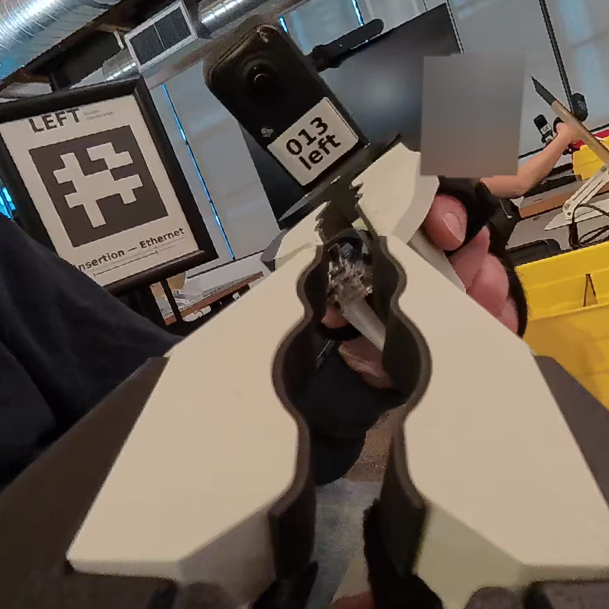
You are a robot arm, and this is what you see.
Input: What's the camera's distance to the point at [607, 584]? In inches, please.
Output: It's 2.4 inches away.
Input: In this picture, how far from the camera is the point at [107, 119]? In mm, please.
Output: Maybe 890 millimetres.
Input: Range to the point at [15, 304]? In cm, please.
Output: About 43.3 centimetres.
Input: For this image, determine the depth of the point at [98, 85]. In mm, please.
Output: Approximately 883 millimetres.
